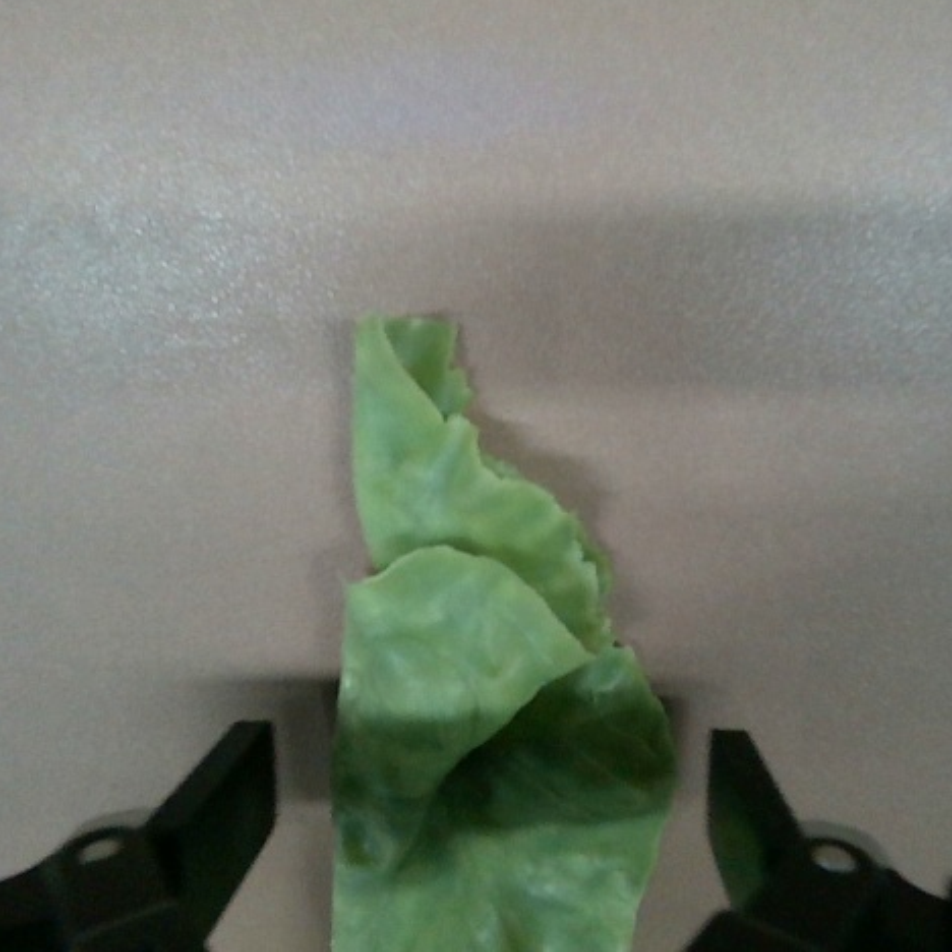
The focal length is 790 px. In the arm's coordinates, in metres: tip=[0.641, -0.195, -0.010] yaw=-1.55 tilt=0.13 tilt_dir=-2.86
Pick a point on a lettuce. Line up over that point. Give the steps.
Lettuce: at (505, 759)
Where the gripper would land: (491, 770)
Gap right in the picture ~ 0.004 m
Gap up in the picture ~ 0.013 m
Picture right, in the arm's axes = (cos(yaw), sin(yaw)) = (cos(-1.55), sin(-1.55)) = (0.021, -1.000)
Picture up, in the arm's axes = (-sin(yaw), cos(yaw)) = (1.000, 0.021)
Move = gap right * picture right + gap up * picture up = 0.004 * (0.021, -1.000) + 0.013 * (1.000, 0.021) = (0.013, -0.004) m
New position = tip + move = (0.641, -0.195) + (0.013, -0.004) = (0.654, -0.199) m
Distance to move = sqrt(0.013**2 + (-0.004)**2) = 0.014 m
Already lined up (within 0.02 m)? 0.014 < 0.02, so yes
